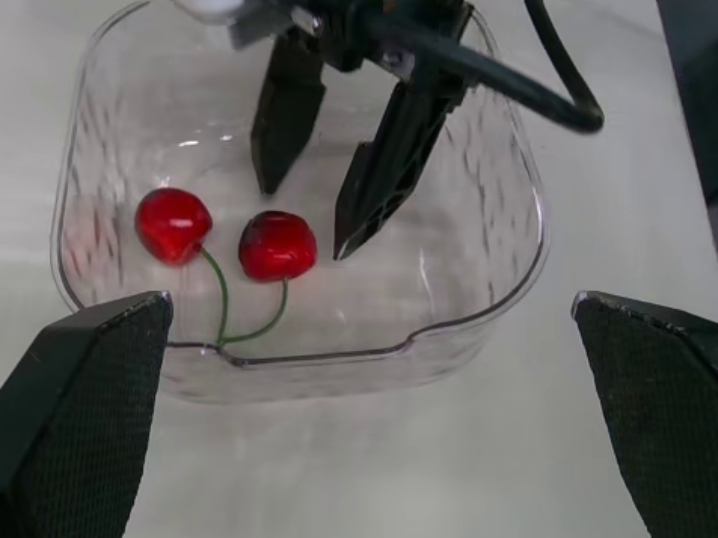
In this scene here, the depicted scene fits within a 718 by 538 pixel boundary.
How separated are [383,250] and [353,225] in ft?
0.12

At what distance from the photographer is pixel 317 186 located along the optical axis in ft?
0.90

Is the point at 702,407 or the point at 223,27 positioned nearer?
the point at 702,407

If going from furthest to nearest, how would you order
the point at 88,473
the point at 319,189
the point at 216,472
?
the point at 319,189
the point at 216,472
the point at 88,473

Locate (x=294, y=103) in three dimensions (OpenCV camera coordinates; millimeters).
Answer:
(-26, -68, 241)

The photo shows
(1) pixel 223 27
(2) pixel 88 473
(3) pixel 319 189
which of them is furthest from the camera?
(3) pixel 319 189

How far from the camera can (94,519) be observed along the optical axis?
68 mm

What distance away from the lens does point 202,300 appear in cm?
24.4

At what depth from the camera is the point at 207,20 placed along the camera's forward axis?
0.449 feet

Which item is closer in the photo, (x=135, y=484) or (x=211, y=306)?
(x=135, y=484)

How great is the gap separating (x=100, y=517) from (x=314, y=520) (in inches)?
5.87

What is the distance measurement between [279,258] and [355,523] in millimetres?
101

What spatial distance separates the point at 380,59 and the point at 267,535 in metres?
0.16

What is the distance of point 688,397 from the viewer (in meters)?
0.07

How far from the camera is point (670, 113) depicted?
31.3 cm

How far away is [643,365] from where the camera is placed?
0.08 meters

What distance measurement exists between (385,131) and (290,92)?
5.9cm

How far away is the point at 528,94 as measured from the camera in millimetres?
130

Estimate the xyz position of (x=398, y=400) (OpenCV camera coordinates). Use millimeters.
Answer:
(15, 50, 229)

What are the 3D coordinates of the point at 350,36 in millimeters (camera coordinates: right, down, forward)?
(-2, -56, 143)

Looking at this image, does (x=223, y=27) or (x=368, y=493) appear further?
(x=368, y=493)

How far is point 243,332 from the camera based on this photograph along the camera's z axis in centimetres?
23.9
